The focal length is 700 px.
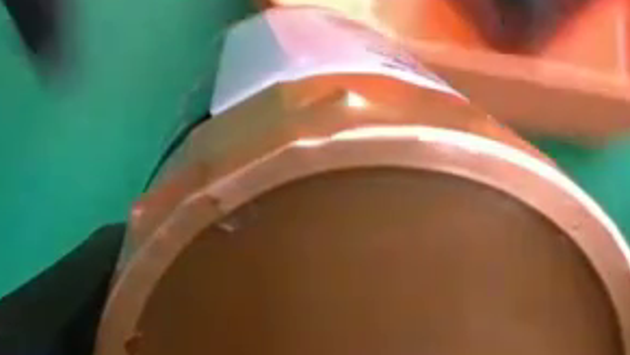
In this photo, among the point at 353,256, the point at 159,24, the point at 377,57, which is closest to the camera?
the point at 353,256

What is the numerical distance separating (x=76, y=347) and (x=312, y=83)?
0.04 meters

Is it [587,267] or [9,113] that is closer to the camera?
[587,267]

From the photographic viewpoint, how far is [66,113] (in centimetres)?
28.5

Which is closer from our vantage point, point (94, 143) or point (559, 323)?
point (559, 323)

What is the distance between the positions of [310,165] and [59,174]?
235mm

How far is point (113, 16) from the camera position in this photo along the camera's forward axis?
30.1cm

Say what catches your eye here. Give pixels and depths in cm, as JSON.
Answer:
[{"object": "tan cap", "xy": [384, 327], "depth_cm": 7.2}]

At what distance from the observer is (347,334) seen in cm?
7.2

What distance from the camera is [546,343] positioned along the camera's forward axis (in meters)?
0.07

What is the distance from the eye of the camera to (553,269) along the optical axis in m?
0.07

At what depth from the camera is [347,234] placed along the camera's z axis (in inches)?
2.72

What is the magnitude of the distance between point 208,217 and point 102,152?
230 mm

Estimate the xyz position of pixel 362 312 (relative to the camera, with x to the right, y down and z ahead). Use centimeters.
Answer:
(0.5, 1.3, 7.1)

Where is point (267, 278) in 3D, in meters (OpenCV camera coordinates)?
(-0.005, 0.010, 0.070)

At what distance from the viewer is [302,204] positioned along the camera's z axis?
6.8 centimetres

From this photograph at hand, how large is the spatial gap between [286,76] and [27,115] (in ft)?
0.75

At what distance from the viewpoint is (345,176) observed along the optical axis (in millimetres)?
68
